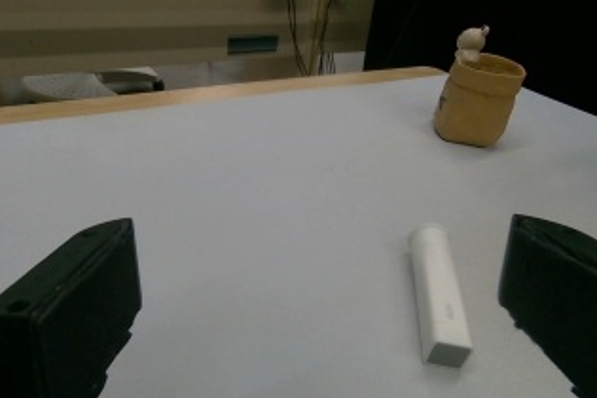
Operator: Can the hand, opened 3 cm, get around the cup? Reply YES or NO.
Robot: NO
